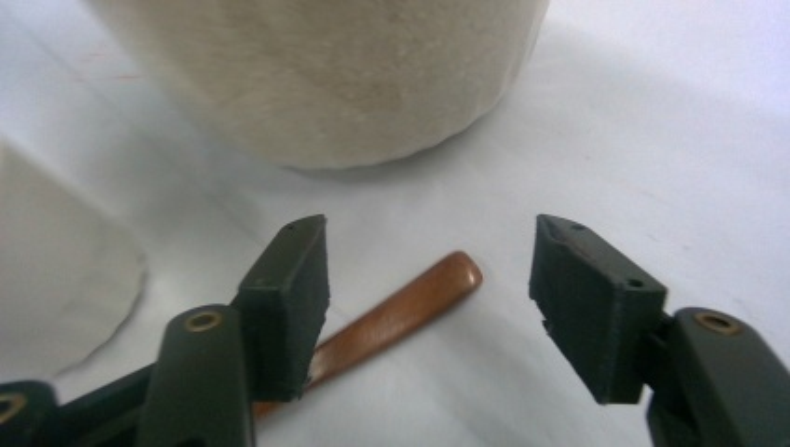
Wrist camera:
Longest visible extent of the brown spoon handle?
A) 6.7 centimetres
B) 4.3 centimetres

A

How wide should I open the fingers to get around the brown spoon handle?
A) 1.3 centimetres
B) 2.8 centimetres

A

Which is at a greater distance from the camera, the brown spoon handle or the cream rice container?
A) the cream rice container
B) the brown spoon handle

B

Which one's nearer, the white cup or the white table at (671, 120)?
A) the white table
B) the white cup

B

